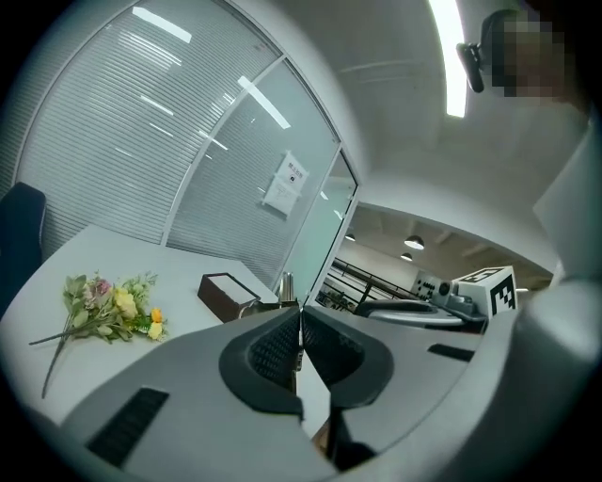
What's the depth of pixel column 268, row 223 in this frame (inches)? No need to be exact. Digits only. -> 47
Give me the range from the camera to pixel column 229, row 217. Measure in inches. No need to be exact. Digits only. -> 37
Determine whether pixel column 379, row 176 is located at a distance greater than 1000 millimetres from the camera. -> yes
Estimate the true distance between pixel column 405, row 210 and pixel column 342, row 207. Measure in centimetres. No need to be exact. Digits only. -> 103
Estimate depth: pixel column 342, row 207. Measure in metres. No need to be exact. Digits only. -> 2.19
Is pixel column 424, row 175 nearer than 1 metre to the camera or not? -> no
